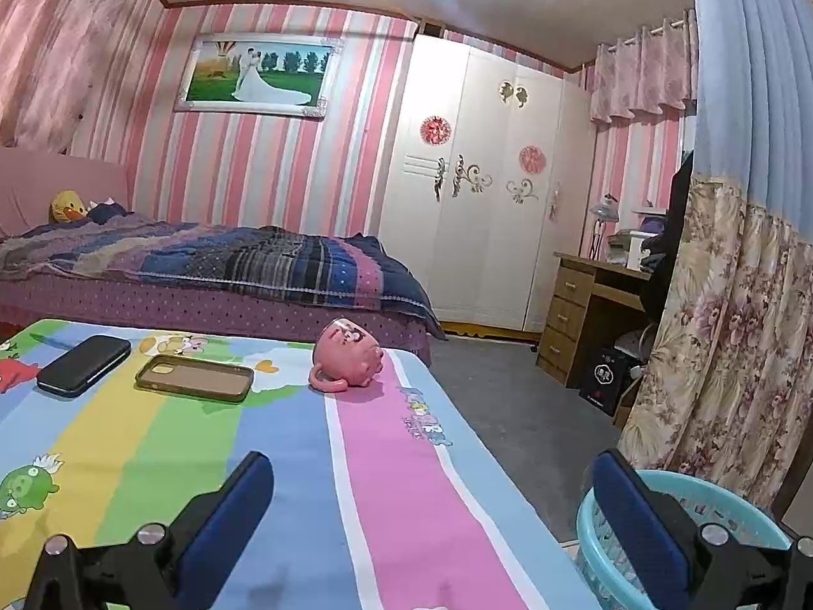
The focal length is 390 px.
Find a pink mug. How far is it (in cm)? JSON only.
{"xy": [350, 362], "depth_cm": 48.0}
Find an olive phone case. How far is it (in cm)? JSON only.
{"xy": [196, 378], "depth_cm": 41.6}
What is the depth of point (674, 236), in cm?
127.1
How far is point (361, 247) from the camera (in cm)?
209.8
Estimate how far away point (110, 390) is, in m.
0.340
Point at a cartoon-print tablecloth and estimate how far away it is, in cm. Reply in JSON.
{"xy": [303, 493], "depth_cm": 28.9}
